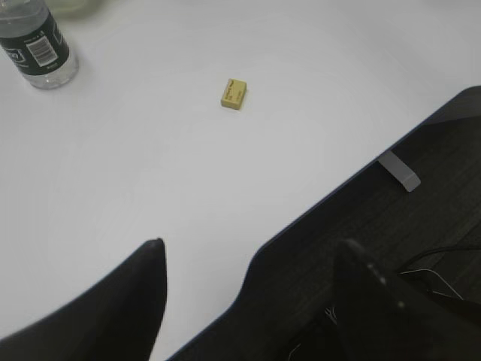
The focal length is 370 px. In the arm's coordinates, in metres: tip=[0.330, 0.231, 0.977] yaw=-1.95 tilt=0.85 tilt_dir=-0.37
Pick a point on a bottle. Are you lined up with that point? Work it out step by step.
Bottle: pixel (32, 40)
Going straight down, the gripper lands at: (243, 351)
Gap right in the image ≈ -0.200 m
Gap up in the image ≈ 0.235 m
Image right, in the arm's axes = (cos(yaw), sin(yaw)) = (cos(-1.95), sin(-1.95)) = (-0.370, -0.929)
Image up, in the arm's axes = (-sin(yaw), cos(yaw)) = (0.929, -0.370)
Move = gap right × image right + gap up × image up = -0.200 × (-0.370, -0.929) + 0.235 × (0.929, -0.370) = (0.292, 0.099) m
Target = tip + move = (0.330, 0.231) + (0.292, 0.099) = (0.622, 0.330) m
Length of the move = √(0.292² + 0.099²) = 0.308 m
Lined up (within 0.02 m)? 0.308 ≥ 0.02, so no
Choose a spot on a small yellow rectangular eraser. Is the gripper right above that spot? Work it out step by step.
Small yellow rectangular eraser: pixel (233, 98)
Going straight down, the gripper lands at: (243, 351)
Gap right in the image ≈ -0.015 m
Gap up in the image ≈ 0.224 m
Image right, in the arm's axes = (cos(yaw), sin(yaw)) = (cos(-1.95), sin(-1.95)) = (-0.370, -0.929)
Image up, in the arm's axes = (-sin(yaw), cos(yaw)) = (0.929, -0.370)
Move = gap right × image right + gap up × image up = -0.015 × (-0.370, -0.929) + 0.224 × (0.929, -0.370) = (0.214, -0.069) m
Target = tip + move = (0.330, 0.231) + (0.214, -0.069) = (0.544, 0.162) m
Length of the move = √(0.214² + (-0.069)²) = 0.225 m
Lined up (within 0.02 m)? 0.225 ≥ 0.02, so no
